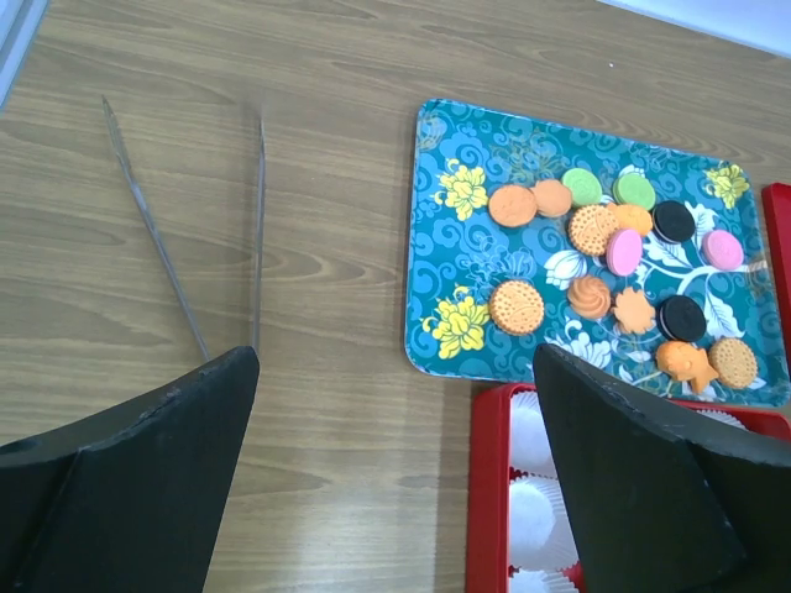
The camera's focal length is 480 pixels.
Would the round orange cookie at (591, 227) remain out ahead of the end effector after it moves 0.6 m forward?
No

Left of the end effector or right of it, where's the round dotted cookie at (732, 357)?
Right

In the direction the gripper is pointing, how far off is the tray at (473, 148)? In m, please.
0.327 m

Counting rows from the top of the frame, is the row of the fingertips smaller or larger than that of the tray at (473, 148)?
Larger

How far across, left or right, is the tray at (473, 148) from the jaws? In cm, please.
Right by 7.5 cm

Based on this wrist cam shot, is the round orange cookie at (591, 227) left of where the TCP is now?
No

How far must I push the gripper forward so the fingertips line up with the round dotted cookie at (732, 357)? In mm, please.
160 mm

